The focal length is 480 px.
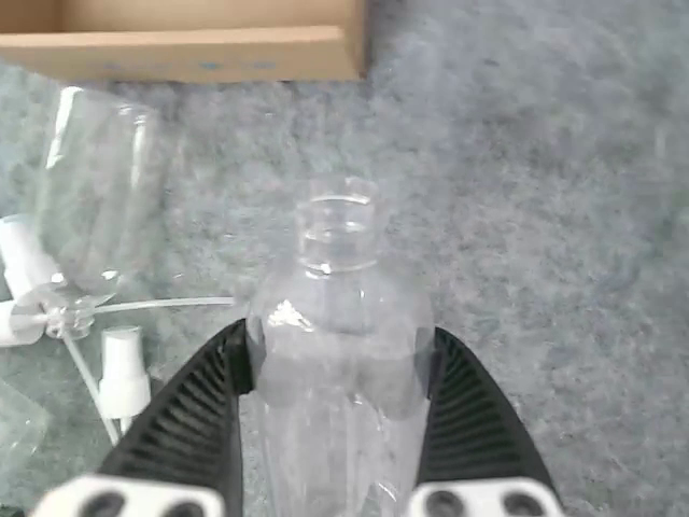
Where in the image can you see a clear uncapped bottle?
(339,284)

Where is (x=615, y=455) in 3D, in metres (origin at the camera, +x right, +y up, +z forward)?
(0.120, -0.090, 0.224)

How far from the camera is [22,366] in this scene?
0.850 feet

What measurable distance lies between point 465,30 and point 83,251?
219 mm

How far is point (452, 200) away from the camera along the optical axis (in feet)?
0.75

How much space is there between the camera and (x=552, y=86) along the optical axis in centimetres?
22.2

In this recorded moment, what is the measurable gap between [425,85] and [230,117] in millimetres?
97

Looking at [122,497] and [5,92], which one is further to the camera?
[5,92]

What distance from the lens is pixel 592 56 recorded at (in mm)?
219

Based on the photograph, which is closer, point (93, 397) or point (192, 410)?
point (192, 410)

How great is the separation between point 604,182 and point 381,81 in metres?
0.11

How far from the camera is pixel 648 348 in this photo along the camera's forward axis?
221 mm

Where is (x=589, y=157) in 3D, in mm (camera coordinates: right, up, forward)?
(106, 46, 221)

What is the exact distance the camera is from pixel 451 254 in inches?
9.05

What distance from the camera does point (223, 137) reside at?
0.24 meters

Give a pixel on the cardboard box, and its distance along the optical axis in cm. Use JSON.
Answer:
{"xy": [184, 49], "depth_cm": 19.0}

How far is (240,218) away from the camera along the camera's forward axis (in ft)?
0.80

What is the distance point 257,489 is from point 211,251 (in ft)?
0.40

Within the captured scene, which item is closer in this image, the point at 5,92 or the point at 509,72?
the point at 509,72
